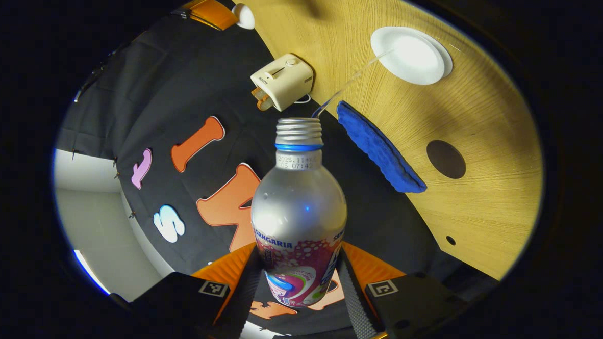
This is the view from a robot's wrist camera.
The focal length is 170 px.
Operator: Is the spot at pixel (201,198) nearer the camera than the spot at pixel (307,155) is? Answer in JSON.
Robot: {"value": false}
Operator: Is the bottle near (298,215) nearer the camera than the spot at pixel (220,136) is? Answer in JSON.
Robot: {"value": true}
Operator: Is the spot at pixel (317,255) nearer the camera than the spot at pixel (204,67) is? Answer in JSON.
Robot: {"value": true}
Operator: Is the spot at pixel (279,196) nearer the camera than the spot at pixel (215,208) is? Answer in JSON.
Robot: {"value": true}
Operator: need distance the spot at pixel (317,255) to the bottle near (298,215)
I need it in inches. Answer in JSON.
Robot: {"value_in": 1.4}
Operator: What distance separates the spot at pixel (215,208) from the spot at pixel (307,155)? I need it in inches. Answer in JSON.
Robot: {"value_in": 26.9}
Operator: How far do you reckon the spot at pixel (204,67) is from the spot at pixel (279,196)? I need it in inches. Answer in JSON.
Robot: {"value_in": 26.7}
